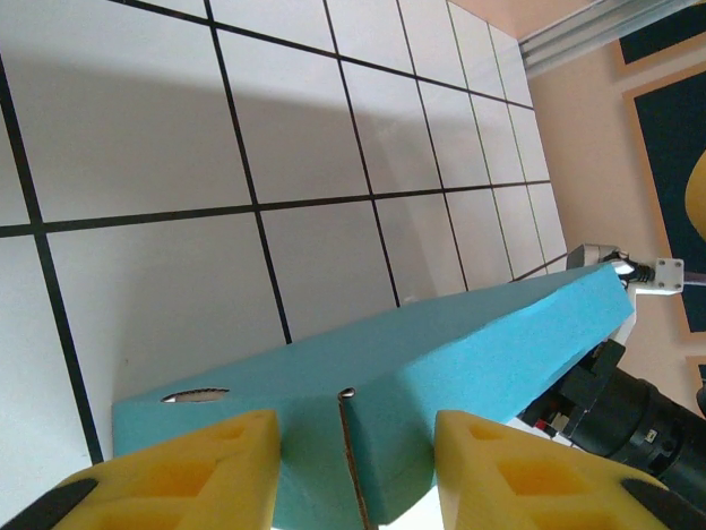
### Tell me which of the spot at (692, 352) and the spot at (619, 331) sits nearer to the lens. Reply in plain English.
Out of the spot at (692, 352) and the spot at (619, 331), closest to the camera is the spot at (619, 331).

### How far off is the spot at (542, 377) from whoever took this picture? Use cm. Reply in plain English.
The spot at (542, 377) is at a depth of 13.9 cm.

### Estimate how far from the lens the spot at (476, 37) is. Use cm. Reply in plain English.
The depth of the spot at (476, 37) is 50.0 cm.

